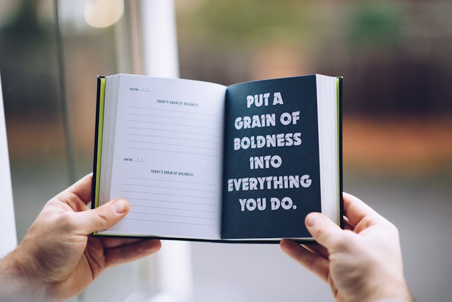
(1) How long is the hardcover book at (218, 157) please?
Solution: 8.5 inches
